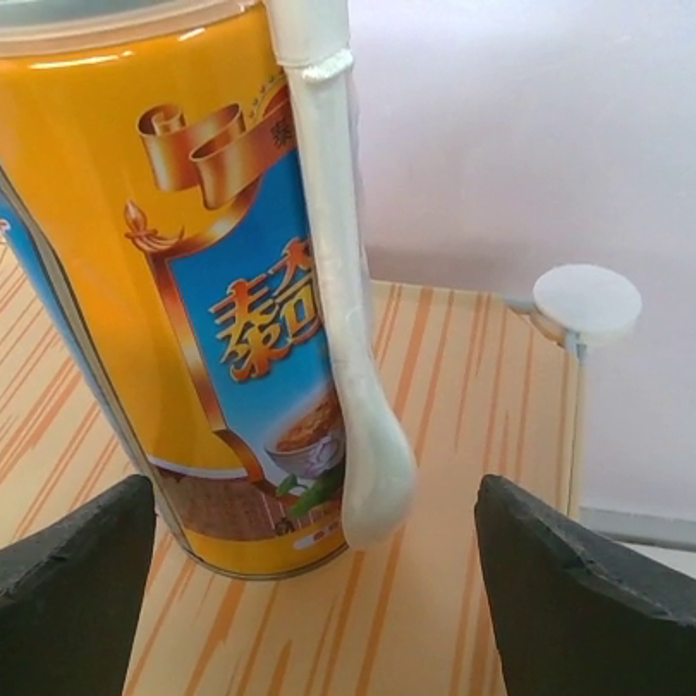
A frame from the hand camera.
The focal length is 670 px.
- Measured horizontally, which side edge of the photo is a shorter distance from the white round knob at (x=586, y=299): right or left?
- right
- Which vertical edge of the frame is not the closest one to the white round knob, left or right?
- left
